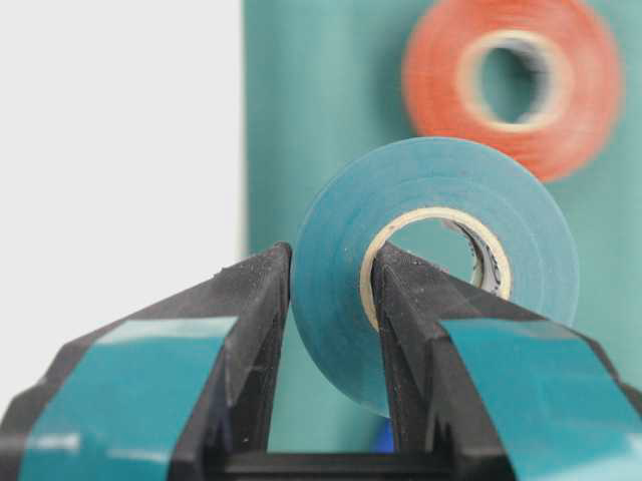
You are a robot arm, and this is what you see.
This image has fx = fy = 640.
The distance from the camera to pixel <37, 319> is 25.4 centimetres.
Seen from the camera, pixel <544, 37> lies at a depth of 22.6 centimetres.
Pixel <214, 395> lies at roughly 8.1 centimetres from the camera.
